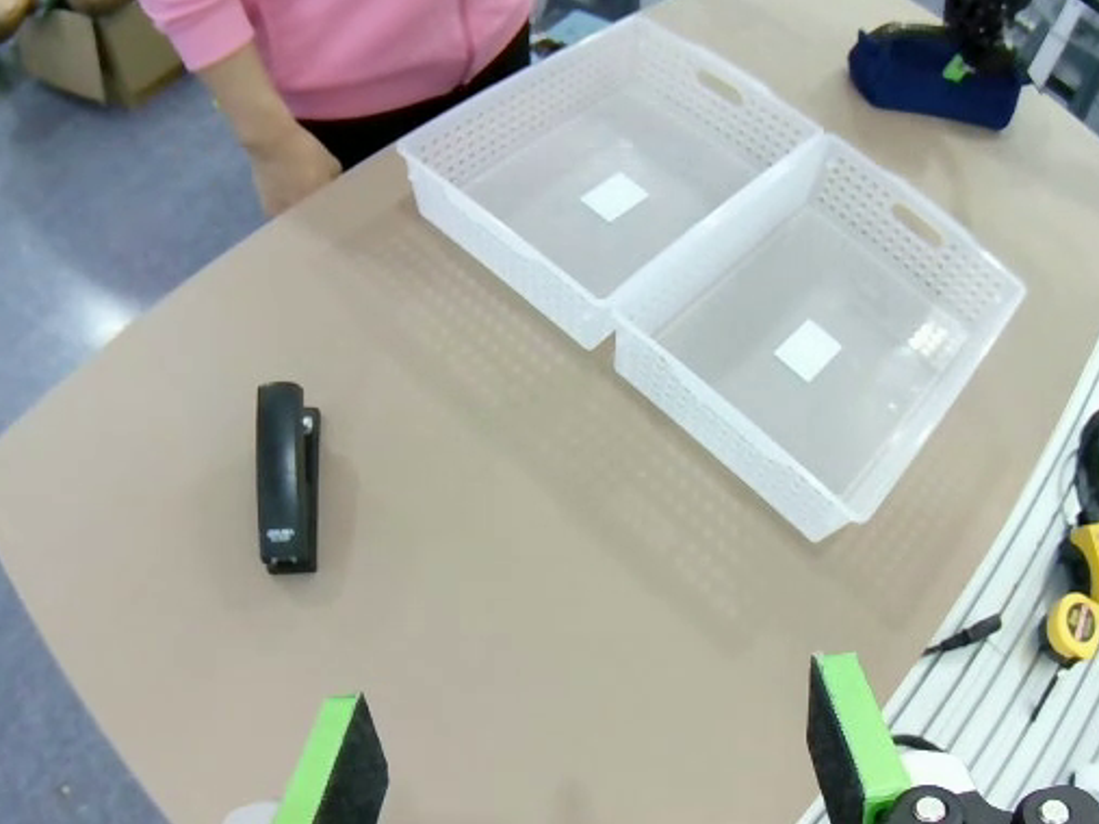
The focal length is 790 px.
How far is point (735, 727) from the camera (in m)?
0.470
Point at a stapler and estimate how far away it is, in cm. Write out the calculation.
Pixel: (285, 478)
Edge pixels: (288, 382), (288, 573)
Apparent size = 573 - 382 = 191 px
Physical size ≈ 12.1 cm
Distance from the camera = focal length · physical size / apparent size = 790 · 12.1 / 191 = 50.0 cm
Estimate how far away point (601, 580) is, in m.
0.505
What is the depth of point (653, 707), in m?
0.473
